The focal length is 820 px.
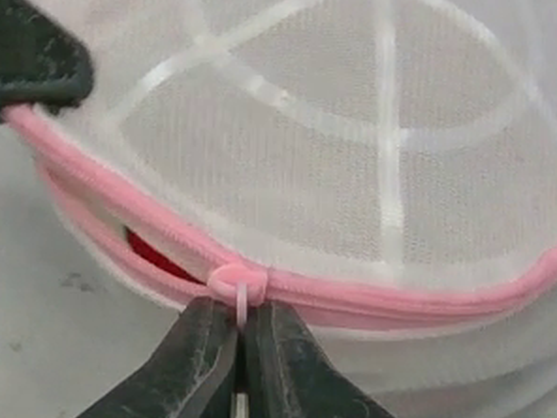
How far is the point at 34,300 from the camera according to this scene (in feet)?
1.059

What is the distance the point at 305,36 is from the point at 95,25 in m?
0.049

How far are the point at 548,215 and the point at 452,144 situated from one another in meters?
0.025

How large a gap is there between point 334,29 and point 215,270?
0.064 meters

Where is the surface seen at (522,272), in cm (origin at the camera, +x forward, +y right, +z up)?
(16.3, 4.8, -1.3)

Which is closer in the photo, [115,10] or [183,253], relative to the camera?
[183,253]

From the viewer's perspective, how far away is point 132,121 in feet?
0.567

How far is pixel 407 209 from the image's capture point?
0.163 metres

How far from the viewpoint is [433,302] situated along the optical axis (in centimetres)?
15.6

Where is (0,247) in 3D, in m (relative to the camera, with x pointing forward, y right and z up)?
(0.338, -0.116, -0.016)

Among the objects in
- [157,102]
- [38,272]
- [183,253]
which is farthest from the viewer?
[38,272]

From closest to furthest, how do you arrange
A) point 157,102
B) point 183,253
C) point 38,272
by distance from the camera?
1. point 183,253
2. point 157,102
3. point 38,272

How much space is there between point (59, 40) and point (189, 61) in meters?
0.030

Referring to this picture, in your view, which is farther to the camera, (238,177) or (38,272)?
(38,272)

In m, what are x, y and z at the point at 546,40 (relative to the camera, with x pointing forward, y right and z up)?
(0.187, 0.061, 0.038)

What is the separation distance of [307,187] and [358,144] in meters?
0.015

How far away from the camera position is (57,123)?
6.89 inches

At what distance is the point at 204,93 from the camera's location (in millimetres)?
173

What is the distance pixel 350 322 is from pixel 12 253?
0.218 meters

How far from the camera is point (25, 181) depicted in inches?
13.82

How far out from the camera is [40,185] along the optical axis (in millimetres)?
348

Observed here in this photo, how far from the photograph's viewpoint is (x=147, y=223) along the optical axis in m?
0.157
